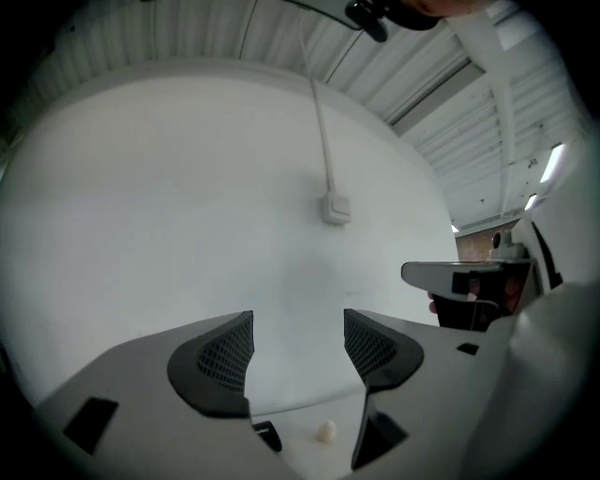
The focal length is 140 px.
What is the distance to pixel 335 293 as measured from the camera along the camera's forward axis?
38.5 cm

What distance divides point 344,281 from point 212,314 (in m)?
0.358

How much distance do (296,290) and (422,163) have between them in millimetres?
1937

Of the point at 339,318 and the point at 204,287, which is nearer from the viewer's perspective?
the point at 204,287

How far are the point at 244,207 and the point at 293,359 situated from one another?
408 mm

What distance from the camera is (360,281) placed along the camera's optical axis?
433mm

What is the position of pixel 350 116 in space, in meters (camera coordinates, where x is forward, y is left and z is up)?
(0.718, -0.323, 0.810)

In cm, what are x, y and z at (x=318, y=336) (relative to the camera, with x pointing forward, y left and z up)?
(33.7, -4.8, -25.7)

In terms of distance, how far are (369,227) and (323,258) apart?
251 millimetres

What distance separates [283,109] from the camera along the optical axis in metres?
0.489

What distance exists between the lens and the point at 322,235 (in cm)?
41.2

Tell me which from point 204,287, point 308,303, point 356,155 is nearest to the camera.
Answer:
point 204,287

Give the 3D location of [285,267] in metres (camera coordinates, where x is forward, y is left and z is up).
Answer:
(0.346, 0.037, -0.067)

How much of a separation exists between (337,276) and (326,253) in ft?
0.248

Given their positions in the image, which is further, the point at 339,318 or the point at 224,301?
the point at 339,318

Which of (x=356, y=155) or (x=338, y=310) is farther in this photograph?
(x=356, y=155)

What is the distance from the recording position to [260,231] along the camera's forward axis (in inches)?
13.46

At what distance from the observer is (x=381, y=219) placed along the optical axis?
554 millimetres

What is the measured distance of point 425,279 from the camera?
120mm

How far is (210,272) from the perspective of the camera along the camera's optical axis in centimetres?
27.6

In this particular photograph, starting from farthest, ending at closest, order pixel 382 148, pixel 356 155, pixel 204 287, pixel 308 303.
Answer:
pixel 382 148
pixel 356 155
pixel 308 303
pixel 204 287

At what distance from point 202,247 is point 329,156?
54.5 cm

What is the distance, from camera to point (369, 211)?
0.532 meters
